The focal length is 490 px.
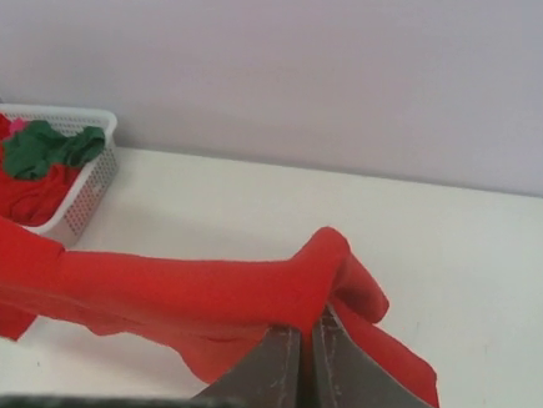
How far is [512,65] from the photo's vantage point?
23.93 inches

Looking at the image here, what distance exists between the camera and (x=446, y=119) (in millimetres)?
702

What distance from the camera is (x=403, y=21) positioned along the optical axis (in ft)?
1.970

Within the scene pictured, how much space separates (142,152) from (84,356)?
377mm

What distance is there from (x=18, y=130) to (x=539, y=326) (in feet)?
3.048

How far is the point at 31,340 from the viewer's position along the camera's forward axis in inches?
27.06

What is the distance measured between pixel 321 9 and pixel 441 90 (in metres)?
0.194

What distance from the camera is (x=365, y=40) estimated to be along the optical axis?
0.635 meters

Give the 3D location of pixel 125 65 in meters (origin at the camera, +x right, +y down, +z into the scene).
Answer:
(-0.233, -0.220, 0.783)

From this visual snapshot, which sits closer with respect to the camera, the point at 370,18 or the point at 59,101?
the point at 370,18

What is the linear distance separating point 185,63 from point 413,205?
41.1 centimetres

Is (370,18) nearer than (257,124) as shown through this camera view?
Yes

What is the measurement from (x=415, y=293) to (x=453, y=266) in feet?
0.236

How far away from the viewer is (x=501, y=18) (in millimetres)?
565

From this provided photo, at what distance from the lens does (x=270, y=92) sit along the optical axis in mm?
751

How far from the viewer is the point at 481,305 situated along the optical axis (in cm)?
65.1

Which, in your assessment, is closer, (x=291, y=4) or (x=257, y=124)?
(x=291, y=4)

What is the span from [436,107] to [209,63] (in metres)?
0.334

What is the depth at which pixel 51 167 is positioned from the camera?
0.858 meters

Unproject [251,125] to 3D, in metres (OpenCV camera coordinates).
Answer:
(-0.034, -0.130, 0.819)

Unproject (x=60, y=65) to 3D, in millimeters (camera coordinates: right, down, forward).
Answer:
(-355, -232, 823)
